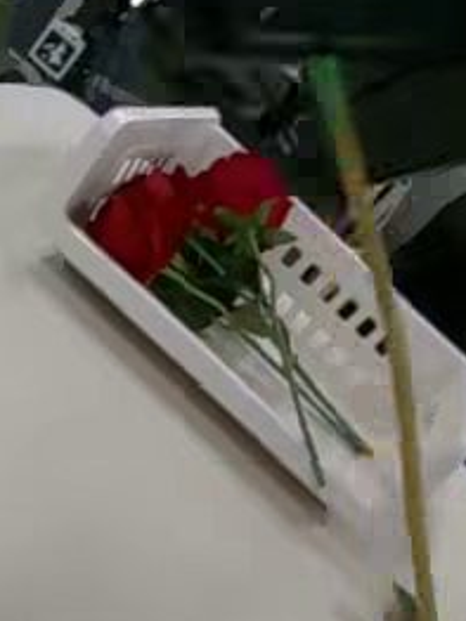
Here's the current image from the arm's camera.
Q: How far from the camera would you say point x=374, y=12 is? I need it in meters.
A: 0.157m.
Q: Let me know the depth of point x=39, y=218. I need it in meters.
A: 0.780m.
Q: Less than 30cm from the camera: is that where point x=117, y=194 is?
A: No.
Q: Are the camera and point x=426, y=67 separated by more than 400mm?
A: No.
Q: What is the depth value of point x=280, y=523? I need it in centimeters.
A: 66.4cm.
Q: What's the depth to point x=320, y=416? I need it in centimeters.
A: 83.0cm.
